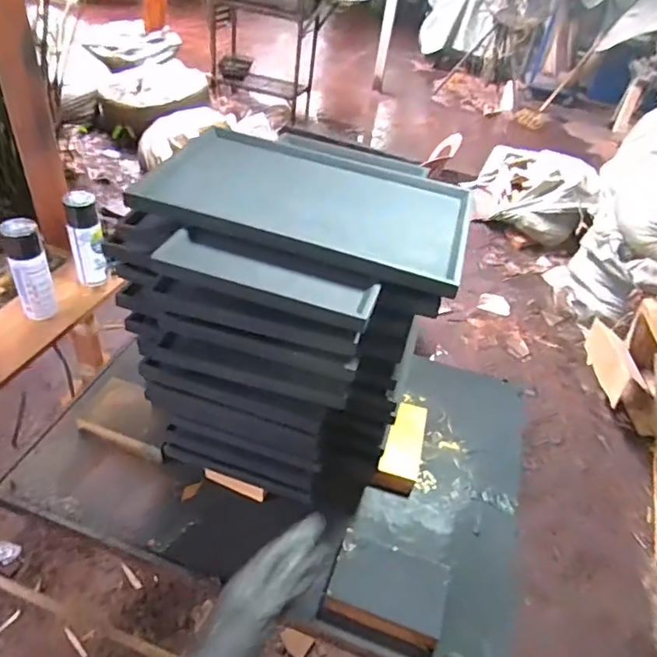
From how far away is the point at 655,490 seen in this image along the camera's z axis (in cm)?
189.8

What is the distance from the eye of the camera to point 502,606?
82.5 cm

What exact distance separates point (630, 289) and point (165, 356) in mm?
2362

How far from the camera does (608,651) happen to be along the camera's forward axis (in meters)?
1.529

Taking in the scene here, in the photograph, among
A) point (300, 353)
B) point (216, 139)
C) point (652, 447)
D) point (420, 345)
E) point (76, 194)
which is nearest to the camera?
point (300, 353)

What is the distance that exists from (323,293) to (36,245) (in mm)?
741

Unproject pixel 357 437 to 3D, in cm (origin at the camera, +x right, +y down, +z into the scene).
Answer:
(4.3, 16.2, 77.3)

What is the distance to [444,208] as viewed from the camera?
0.703 meters

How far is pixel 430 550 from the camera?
0.832m

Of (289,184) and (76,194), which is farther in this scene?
(76,194)

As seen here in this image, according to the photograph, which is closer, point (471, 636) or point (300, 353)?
point (300, 353)

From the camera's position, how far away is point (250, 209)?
638 mm

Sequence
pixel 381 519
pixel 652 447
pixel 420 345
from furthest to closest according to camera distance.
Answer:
1. pixel 420 345
2. pixel 652 447
3. pixel 381 519

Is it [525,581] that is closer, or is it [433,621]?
[433,621]

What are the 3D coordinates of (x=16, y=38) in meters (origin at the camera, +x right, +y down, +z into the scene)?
(-0.570, -0.530, 0.955)

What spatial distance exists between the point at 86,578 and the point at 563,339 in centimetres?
227.2

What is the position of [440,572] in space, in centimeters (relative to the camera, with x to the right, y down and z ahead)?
(16.3, 35.3, 75.6)

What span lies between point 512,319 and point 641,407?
2.665 feet

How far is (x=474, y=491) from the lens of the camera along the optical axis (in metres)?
0.921

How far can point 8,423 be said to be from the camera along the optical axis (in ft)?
5.716

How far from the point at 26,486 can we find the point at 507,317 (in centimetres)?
242.7

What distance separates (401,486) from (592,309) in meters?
2.201

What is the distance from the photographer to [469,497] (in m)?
0.911
